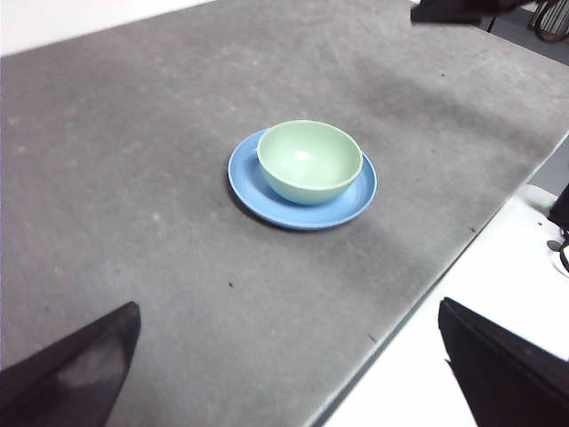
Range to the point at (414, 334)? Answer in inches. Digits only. 16.6
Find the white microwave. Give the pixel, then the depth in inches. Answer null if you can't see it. null
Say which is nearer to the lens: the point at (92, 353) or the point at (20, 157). point at (92, 353)
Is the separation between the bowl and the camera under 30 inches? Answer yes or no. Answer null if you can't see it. Yes
